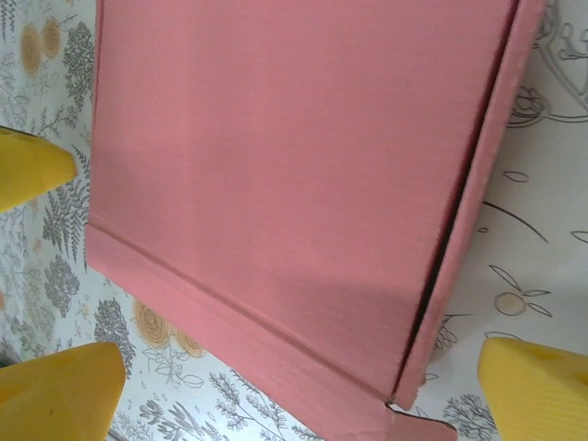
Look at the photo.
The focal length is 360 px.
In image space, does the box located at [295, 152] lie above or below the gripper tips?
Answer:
above
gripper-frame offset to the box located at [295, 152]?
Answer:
left by 0.001 meters, then up by 0.041 meters, then forward by 0.051 meters
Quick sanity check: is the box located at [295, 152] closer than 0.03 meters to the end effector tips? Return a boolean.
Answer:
false
